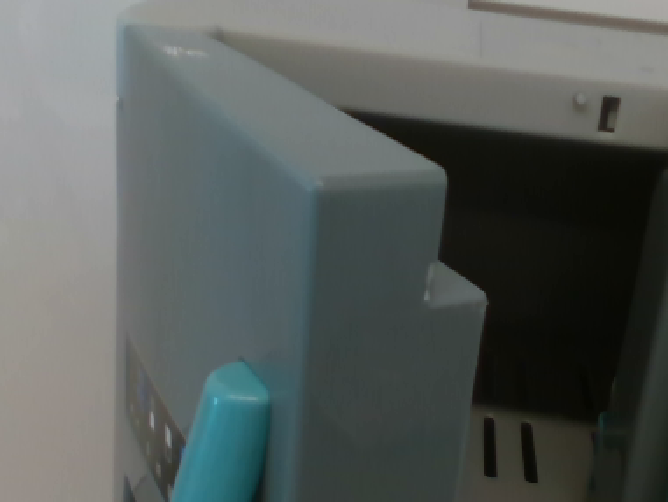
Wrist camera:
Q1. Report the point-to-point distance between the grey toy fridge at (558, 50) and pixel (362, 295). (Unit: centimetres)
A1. Looks like 20.2cm.

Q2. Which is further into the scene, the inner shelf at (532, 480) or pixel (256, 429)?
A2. Farther: the inner shelf at (532, 480)

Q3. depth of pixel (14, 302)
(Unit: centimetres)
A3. It's roughly 58.4cm from the lens.

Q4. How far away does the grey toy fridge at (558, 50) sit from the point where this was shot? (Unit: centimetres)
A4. The camera is 39.2cm from the grey toy fridge at (558, 50).

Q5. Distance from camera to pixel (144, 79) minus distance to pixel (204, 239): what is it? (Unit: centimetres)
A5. 5.7cm farther.

